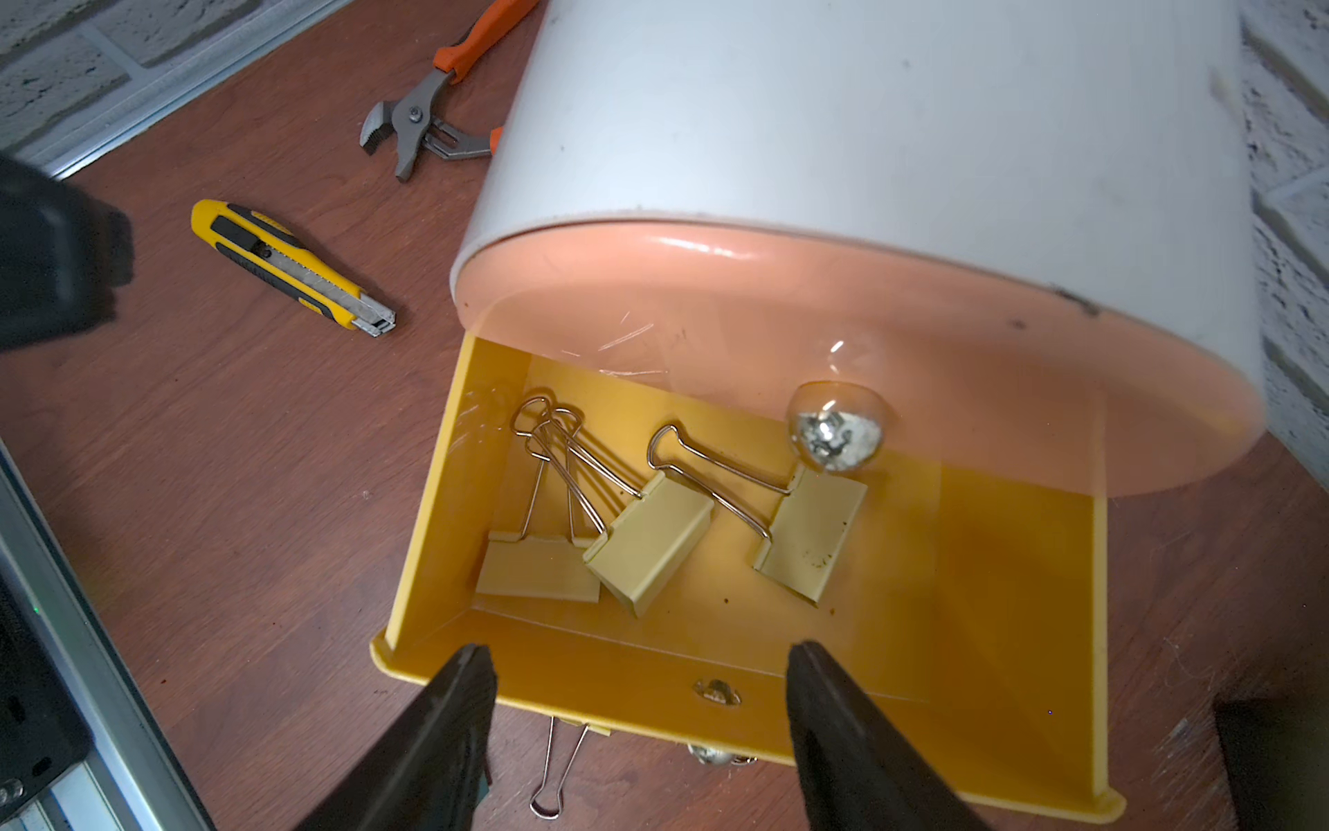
Suppose the yellow utility knife at column 256, row 244 leans over sideways onto the stored clip at column 551, row 569. Which side of the yellow utility knife at column 256, row 244 should be propped, left or right, camera's view?

right

Looking from the camera, on which side of the yellow utility knife at column 256, row 244 would you find the stored clip at column 551, row 569, left or right?

right

